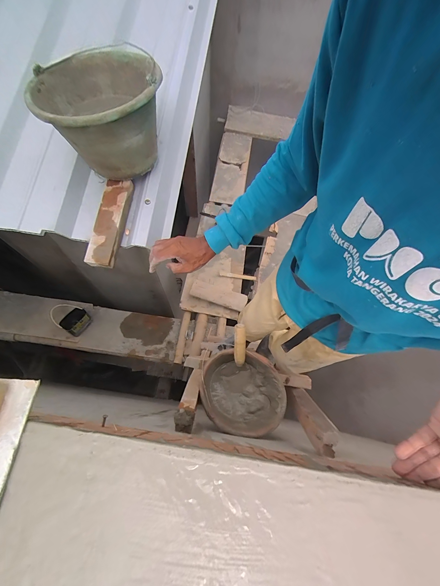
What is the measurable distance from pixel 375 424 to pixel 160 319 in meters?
1.565

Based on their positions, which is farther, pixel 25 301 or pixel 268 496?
pixel 25 301

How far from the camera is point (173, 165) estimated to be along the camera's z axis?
65.9cm

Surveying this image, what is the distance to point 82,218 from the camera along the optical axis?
59.8 centimetres

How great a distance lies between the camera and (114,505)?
254mm

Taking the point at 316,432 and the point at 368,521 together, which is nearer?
the point at 368,521

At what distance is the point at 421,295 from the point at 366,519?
0.250 metres

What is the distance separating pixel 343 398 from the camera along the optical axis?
1.520m

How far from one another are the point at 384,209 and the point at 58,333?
6.546 feet

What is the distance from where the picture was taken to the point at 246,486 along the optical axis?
0.871ft

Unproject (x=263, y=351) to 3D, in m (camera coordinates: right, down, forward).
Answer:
(0.209, 0.281, 1.132)

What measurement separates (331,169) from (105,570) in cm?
48.0

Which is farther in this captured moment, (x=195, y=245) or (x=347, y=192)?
(x=195, y=245)

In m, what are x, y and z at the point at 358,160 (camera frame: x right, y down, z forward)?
(0.128, -0.123, 0.219)

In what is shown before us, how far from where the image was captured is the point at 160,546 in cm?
24.3

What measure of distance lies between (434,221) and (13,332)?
7.367 feet

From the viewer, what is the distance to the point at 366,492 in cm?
26.7

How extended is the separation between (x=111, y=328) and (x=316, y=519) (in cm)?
183.9

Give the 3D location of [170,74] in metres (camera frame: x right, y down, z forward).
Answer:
(-0.136, -0.607, 0.657)

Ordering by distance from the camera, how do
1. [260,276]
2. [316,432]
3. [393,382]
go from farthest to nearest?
[260,276] > [393,382] > [316,432]

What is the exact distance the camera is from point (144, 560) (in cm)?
23.7

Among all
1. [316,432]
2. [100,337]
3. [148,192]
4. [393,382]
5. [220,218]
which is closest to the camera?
[220,218]

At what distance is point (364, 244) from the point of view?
245mm
